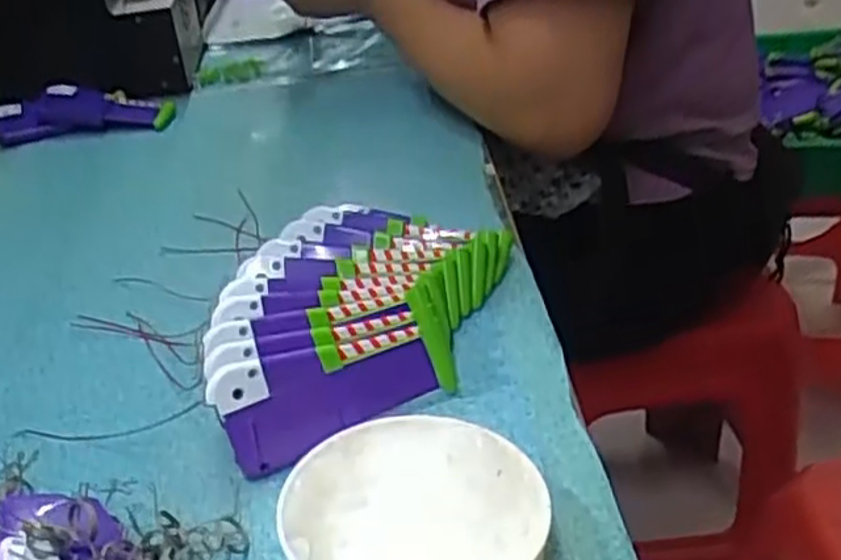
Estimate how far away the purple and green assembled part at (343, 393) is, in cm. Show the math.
Edges: (226, 433), (444, 332)
True size ≈ 11.8 cm
Apparent size = √((444 - 226)² + (433 - 332)²) = 240 px
Focal length ≈ 870 px
Depth = focal length · true size / apparent size = 870 · 11.8 / 240 = 42.8 cm
